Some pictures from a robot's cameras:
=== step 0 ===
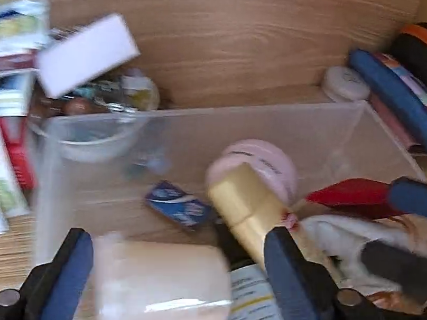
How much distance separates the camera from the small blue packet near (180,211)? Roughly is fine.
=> 24 centimetres.
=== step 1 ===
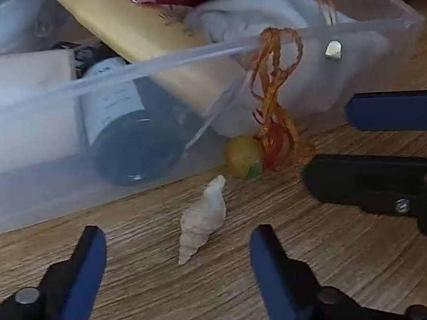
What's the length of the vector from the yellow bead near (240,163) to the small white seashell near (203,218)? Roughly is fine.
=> It comes to 3 centimetres.
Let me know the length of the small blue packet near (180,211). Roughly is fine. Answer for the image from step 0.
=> Probably 5 centimetres.
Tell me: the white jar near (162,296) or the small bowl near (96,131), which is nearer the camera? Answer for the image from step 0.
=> The white jar is closer.
